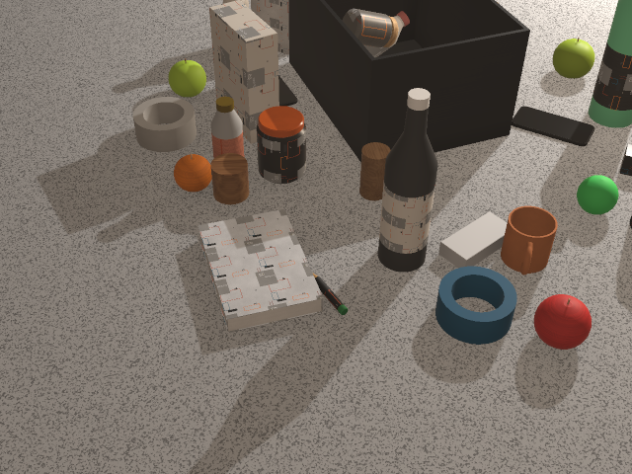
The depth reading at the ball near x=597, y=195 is 1.36 m.
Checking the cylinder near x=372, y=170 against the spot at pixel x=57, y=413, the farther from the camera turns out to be the cylinder near x=372, y=170.
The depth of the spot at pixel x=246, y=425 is 1.08 m.
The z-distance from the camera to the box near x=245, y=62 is 1.44 m.
